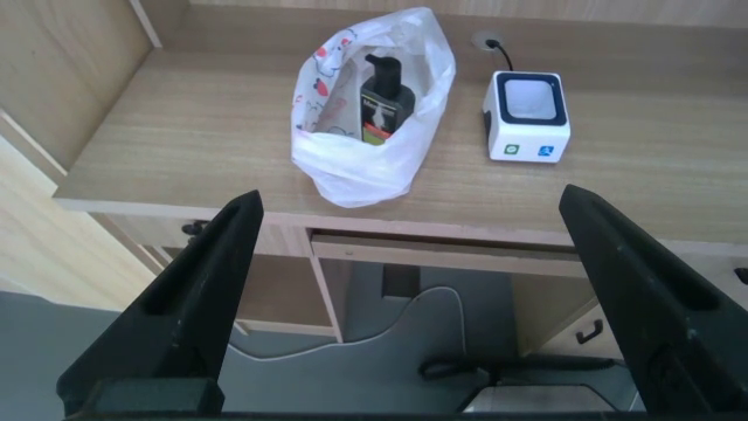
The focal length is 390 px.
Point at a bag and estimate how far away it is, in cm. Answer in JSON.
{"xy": [362, 173], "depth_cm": 44.5}
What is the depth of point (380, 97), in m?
0.455
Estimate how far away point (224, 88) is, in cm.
61.3
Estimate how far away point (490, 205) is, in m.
0.493
